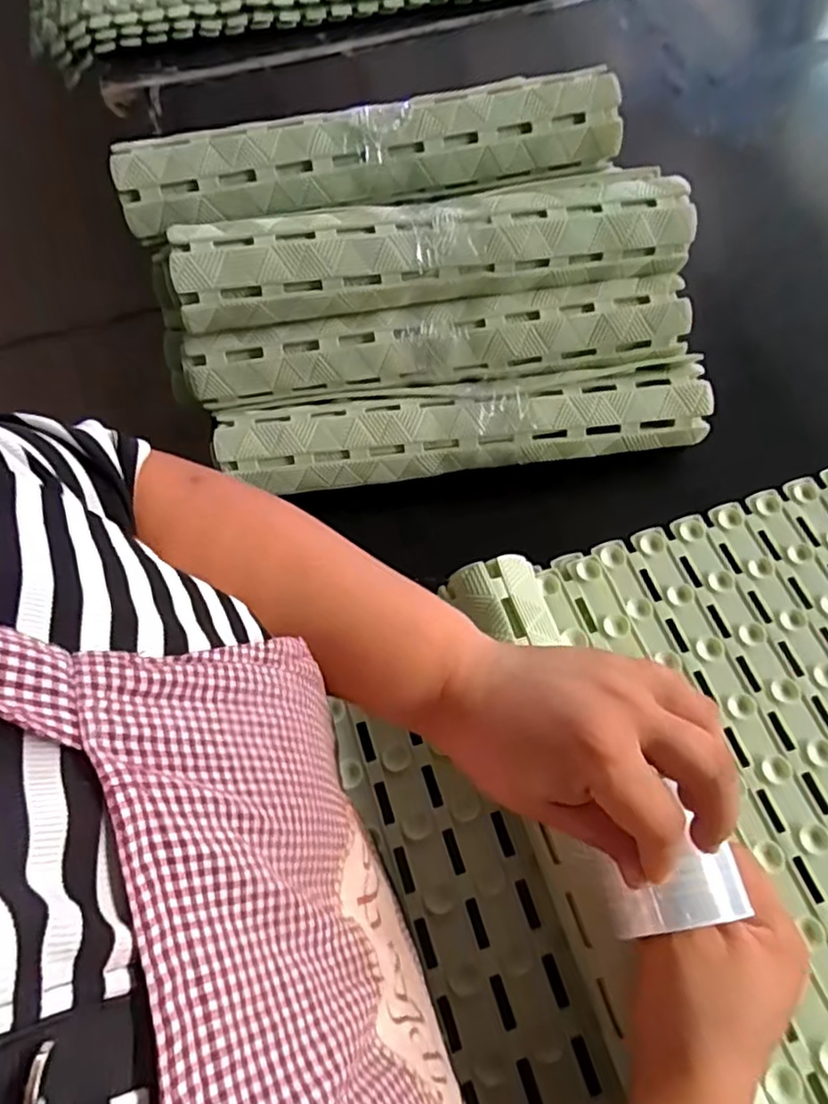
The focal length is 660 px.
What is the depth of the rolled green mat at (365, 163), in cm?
52.7
